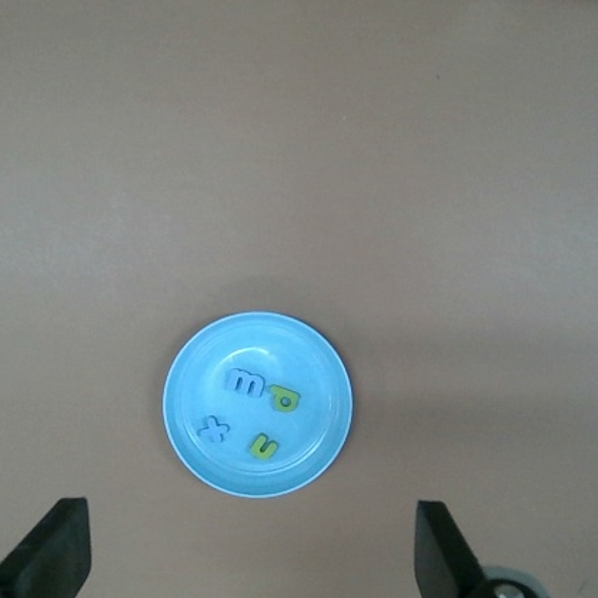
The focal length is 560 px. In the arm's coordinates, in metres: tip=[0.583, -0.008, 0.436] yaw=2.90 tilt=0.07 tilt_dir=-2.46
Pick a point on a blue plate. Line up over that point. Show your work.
Blue plate: at (259, 391)
Spot straight below the gripper: (261, 367)
Error right in the image ≈ -0.003 m
Error up in the image ≈ -0.025 m
Image right, in the arm's axes = (cos(yaw), sin(yaw)) = (cos(2.90), sin(2.90)) = (-0.971, 0.239)
Image up, in the arm's axes = (-sin(yaw), cos(yaw)) = (-0.239, -0.971)
Move = error right × image right + error up × image up = -0.003 × (-0.971, 0.239) + (-0.025) × (-0.239, -0.971) = (0.009, 0.024) m
New position = tip + move = (0.583, -0.008) + (0.009, 0.024) = (0.592, 0.016) m
Length of the move = √(0.009² + 0.024²) = 0.026 m
Lined up before moving (within 0.02 m)? 0.026 ≥ 0.02, so no
